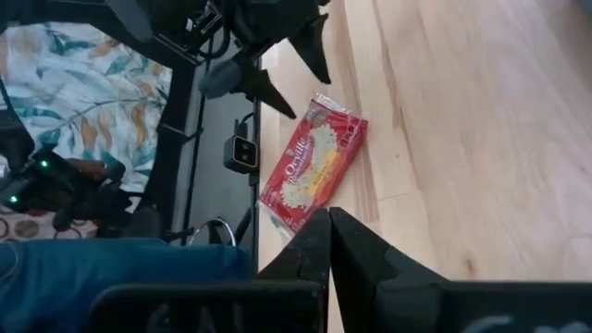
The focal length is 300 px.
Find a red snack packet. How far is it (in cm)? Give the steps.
Position in the image: (317, 157)
Opposite edges: (278, 225), (344, 109)
Size in pixels = √((344 - 278)² + (225 - 109)²) = 133 px
Physical size ≈ 17.1 cm
Depth = focal length × physical size / size in pixels = 300 × 17.1 / 133 = 38.6 cm
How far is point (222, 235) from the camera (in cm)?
173.5
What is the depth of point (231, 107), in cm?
225.3
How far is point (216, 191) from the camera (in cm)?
204.2
